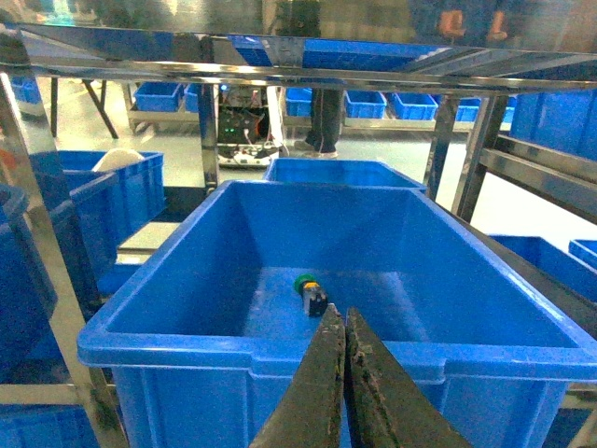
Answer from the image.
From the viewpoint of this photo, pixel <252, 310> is 59.2 cm away.
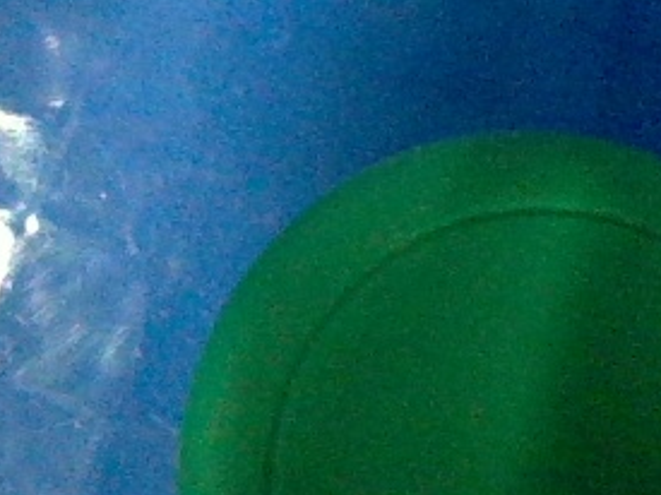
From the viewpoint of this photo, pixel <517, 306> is 6.2 cm away.
